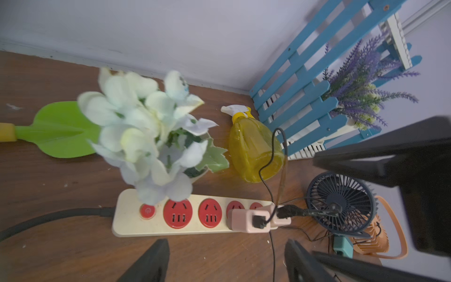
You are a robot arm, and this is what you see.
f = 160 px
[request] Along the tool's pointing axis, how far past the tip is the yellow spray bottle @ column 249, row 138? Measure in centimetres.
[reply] 21.0 cm.
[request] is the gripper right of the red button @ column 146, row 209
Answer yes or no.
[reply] Yes.
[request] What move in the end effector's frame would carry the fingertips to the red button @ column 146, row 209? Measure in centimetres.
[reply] 9.8 cm left, 6.3 cm down and 8.1 cm forward.
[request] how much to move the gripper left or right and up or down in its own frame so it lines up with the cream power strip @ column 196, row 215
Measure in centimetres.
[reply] 4.2 cm left and 9.5 cm down.
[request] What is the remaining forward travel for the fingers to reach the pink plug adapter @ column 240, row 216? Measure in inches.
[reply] 4.0 in.
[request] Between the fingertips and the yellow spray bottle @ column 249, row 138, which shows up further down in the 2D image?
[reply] The fingertips.
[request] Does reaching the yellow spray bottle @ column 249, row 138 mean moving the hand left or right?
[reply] Right.
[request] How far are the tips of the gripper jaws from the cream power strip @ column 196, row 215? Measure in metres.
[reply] 0.145 m.
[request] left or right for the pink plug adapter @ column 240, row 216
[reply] Right.
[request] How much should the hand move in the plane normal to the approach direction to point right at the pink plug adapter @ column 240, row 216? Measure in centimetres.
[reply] 2.2 cm right and 9.8 cm down.
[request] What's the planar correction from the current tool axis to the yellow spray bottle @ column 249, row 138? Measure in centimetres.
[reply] 4.5 cm right and 2.9 cm down.
